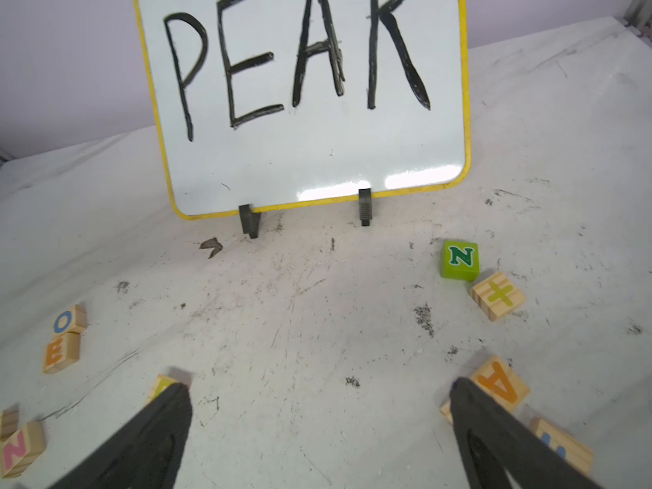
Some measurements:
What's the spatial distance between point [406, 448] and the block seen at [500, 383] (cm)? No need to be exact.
8 cm

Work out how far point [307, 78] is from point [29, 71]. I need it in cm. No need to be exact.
51 cm

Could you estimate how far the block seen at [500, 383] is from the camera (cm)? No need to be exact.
21 cm

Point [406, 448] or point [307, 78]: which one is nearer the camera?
point [406, 448]

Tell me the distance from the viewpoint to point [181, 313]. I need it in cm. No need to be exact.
30 cm

